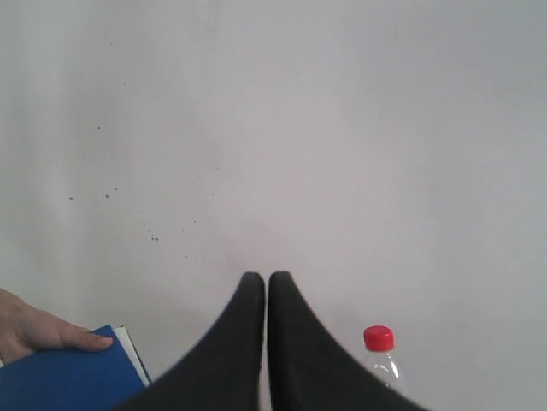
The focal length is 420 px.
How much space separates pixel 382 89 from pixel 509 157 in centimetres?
19.7

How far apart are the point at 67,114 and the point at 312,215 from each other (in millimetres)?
500

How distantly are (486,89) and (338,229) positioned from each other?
0.939ft

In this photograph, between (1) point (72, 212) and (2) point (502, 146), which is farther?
(1) point (72, 212)

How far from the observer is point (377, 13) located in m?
0.62

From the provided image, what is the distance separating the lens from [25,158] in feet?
2.77

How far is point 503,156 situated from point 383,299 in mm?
271

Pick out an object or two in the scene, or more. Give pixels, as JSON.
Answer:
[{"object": "blue binder", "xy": [69, 375]}]

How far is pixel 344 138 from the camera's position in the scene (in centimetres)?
64.2

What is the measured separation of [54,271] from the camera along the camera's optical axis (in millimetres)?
844

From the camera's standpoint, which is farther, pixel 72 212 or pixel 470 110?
pixel 72 212

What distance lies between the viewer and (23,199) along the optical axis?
0.85 m

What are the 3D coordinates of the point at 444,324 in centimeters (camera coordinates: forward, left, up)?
(63.5, -25.8, -20.1)

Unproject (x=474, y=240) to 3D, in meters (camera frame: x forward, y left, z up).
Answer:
(0.606, -0.289, -0.073)

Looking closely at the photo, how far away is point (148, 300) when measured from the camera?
77.9 centimetres

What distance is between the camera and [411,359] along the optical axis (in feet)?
2.16

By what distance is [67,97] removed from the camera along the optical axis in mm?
795
